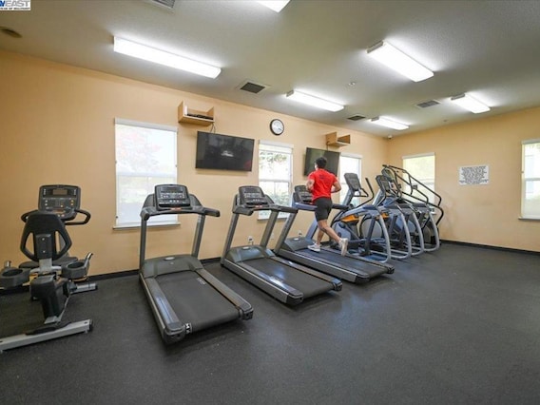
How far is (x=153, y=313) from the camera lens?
102 inches

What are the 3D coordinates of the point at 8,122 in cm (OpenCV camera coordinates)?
(-332, -102, 320)

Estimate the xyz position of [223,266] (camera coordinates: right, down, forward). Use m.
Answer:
(-0.80, 1.12, 4.35)

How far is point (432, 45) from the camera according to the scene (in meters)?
2.98

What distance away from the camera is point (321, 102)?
4.91m

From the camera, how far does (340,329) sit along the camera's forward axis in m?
2.41

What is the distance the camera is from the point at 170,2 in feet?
7.80

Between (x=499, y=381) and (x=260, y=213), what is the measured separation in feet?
13.7

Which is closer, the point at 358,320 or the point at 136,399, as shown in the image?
the point at 136,399

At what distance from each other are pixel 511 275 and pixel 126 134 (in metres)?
6.59

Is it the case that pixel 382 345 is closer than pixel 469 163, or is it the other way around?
pixel 382 345

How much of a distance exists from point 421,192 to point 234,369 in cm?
712

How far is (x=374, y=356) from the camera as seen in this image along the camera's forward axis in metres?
2.00

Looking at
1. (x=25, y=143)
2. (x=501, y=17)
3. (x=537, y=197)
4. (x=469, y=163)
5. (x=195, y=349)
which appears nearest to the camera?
(x=195, y=349)

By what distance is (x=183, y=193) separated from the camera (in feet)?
11.8

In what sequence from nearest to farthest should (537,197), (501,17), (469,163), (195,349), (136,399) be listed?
(136,399)
(195,349)
(501,17)
(537,197)
(469,163)

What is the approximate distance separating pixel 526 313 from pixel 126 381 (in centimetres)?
394

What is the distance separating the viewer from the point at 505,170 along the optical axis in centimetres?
560

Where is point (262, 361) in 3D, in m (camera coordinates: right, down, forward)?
(-0.05, 1.24, 1.94)

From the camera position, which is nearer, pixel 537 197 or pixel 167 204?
pixel 167 204

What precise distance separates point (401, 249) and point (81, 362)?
592 cm

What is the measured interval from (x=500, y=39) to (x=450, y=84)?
47.9 inches

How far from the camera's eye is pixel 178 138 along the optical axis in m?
4.37
